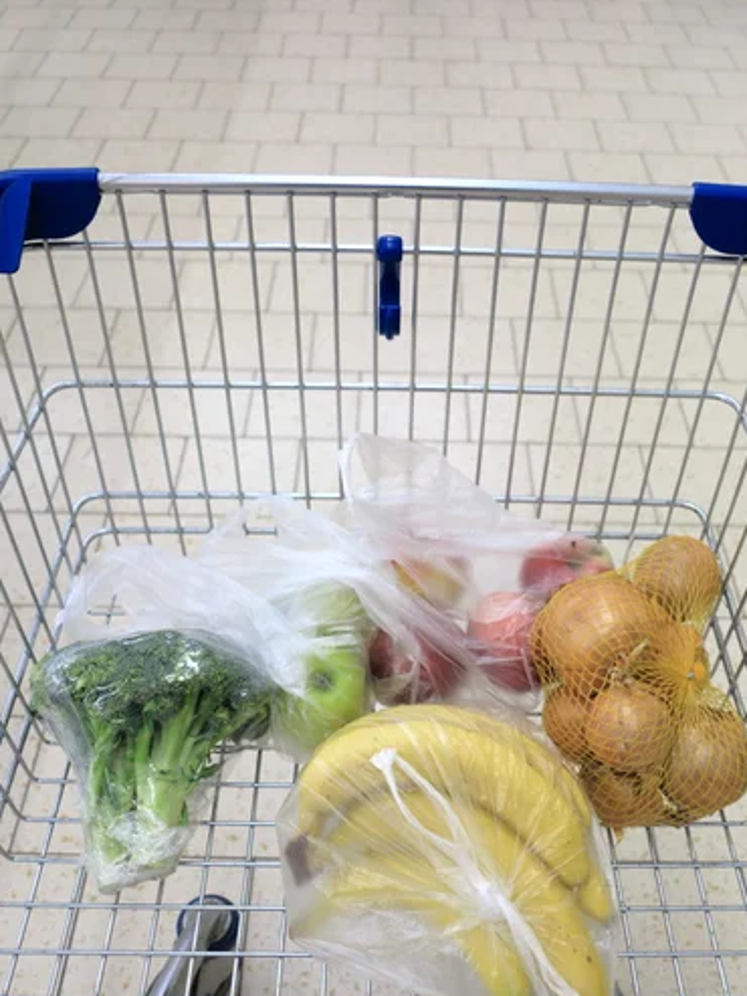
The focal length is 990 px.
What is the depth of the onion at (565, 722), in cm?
66.7
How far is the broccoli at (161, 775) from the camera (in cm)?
65.7
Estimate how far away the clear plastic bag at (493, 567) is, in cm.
80.4
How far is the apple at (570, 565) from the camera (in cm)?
79.7
